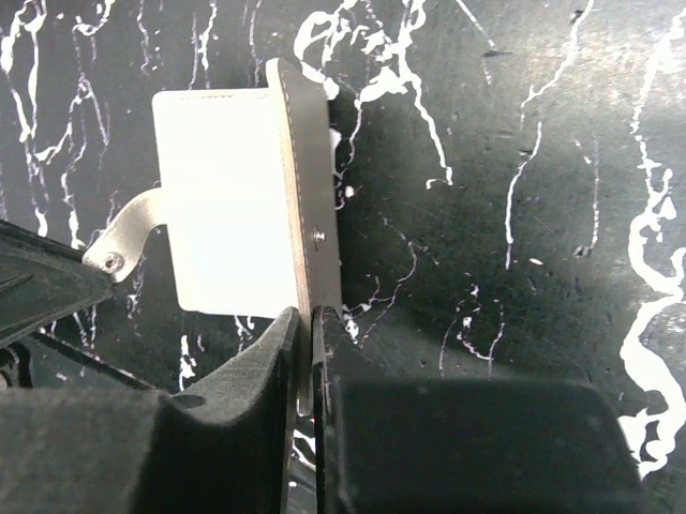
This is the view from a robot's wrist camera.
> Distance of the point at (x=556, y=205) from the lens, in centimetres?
16.8 cm
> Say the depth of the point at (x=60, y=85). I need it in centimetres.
26.5 cm
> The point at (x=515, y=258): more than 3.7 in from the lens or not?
Yes
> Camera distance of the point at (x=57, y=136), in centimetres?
27.5 cm
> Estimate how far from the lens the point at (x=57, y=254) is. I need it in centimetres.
19.8 cm
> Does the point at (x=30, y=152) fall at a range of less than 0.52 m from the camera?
Yes
